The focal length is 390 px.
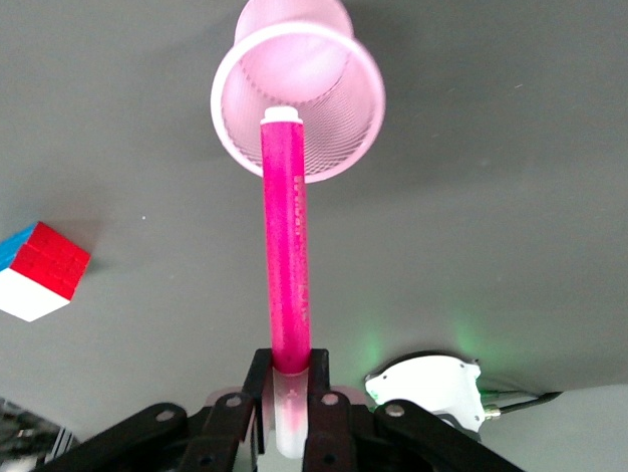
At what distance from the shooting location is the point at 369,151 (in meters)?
0.336

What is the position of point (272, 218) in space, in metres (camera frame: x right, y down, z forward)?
(-0.014, -0.006, 0.133)

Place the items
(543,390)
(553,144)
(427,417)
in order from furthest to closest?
(543,390)
(553,144)
(427,417)

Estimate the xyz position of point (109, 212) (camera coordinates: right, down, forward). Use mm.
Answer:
(-192, -22, 366)

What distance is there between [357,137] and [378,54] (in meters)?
0.094

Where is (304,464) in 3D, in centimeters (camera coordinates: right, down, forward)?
(-0.2, 5.0, 8.3)

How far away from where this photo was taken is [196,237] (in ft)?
1.298

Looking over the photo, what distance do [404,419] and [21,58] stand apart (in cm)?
32.4

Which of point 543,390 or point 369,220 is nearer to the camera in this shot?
point 369,220

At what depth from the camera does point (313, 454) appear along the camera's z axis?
0.087 m

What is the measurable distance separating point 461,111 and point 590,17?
0.100 meters

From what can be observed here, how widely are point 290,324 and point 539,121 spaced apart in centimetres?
29.9

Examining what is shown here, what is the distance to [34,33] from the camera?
256 millimetres

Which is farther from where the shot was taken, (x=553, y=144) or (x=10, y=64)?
(x=553, y=144)

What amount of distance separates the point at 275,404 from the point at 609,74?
34.5 centimetres

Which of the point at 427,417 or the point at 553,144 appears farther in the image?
the point at 553,144

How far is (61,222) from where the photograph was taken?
0.371 m

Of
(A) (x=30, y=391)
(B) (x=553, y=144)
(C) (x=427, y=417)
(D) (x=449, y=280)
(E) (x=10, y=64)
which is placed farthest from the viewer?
(A) (x=30, y=391)

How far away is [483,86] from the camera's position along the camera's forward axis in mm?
300

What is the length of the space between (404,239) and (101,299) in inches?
14.11

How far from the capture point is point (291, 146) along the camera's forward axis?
0.417 ft

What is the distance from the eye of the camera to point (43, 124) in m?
0.300

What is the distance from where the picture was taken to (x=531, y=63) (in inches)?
11.40
